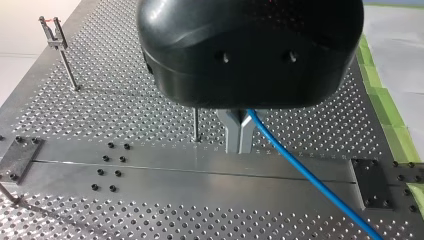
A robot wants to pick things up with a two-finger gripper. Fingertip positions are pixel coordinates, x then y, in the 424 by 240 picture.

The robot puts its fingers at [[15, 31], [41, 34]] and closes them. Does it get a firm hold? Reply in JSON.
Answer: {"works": false, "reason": "finger_hits_object"}

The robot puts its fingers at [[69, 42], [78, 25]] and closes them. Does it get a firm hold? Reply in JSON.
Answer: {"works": false, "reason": "misses"}

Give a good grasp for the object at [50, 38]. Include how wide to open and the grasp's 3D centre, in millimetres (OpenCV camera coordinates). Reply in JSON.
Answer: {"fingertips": [[40, 32], [66, 34]], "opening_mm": 54, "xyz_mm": [-307, -182, 578]}

